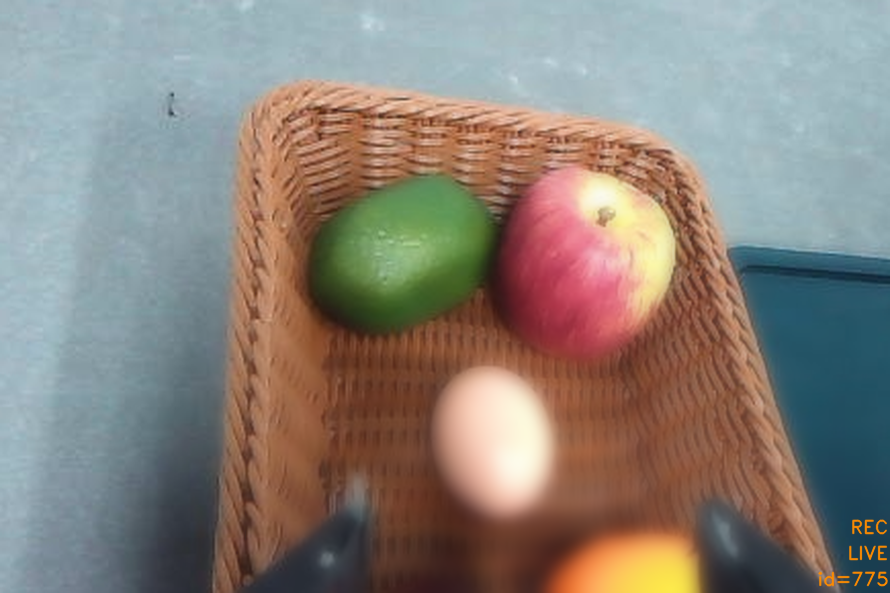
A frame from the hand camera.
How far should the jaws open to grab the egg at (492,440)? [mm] 44
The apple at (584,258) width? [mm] 69
